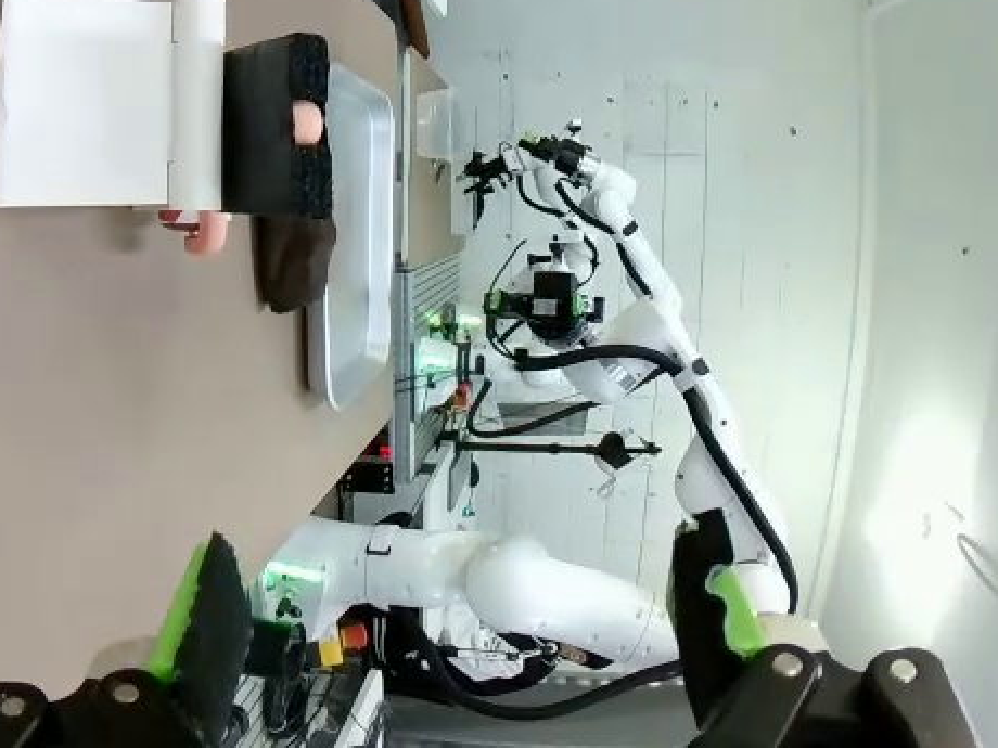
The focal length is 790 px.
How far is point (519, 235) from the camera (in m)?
3.533
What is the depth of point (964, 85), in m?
2.327
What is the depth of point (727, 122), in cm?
354.1
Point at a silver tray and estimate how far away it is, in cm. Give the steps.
Position in the image: (352, 321)
Edge pixels: (347, 404), (355, 75)
Apparent size = √((355 − 347)² + (404 − 75)²) = 329 px
Physical size ≈ 37.2 cm
Depth = focal length × physical size / apparent size = 790 × 37.2 / 329 = 89.3 cm
